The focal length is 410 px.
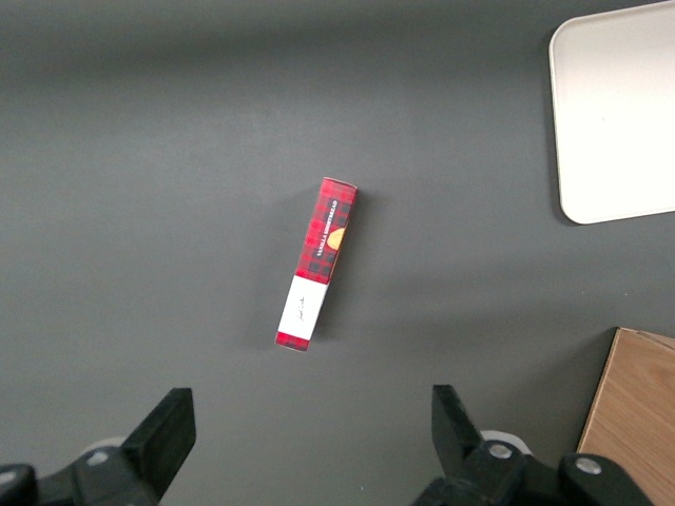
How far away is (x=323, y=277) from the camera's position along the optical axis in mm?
485

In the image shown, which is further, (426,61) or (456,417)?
(426,61)

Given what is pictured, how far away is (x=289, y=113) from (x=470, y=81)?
0.247 meters

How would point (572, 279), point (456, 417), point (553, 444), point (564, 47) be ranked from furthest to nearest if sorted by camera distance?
point (553, 444) > point (572, 279) > point (564, 47) > point (456, 417)

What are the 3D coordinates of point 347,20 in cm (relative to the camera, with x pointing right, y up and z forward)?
(0.9, 31.4, 53.6)

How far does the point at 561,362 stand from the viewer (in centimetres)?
59.8

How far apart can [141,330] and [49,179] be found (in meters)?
0.252

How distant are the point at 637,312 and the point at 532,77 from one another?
1.194ft

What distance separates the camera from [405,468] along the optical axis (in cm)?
63.2

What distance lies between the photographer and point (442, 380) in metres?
0.609

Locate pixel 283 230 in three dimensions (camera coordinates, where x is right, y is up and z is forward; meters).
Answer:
(-0.081, 0.040, 0.582)

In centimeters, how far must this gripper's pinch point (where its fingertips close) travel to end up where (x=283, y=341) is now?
34.6

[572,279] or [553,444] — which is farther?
[553,444]

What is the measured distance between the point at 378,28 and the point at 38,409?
0.757 meters

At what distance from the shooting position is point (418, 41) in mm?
537

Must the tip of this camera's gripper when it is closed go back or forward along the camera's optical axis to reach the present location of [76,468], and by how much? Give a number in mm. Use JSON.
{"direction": "back", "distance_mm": 64}

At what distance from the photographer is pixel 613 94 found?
537 millimetres

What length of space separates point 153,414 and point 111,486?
0.133 feet

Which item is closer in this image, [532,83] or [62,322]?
[532,83]

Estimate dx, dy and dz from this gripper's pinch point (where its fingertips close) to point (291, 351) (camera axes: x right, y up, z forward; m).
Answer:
(-0.061, -0.086, 0.445)

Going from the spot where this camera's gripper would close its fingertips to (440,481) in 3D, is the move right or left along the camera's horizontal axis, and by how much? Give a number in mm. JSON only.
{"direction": "right", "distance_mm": 33}

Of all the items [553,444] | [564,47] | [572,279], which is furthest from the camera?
[553,444]

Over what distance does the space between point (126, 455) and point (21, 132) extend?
2.119 ft

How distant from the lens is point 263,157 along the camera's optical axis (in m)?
0.567

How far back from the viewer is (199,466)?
643mm

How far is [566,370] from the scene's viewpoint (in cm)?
60.0

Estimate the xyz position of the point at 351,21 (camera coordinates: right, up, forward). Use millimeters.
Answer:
(15, 312, 536)
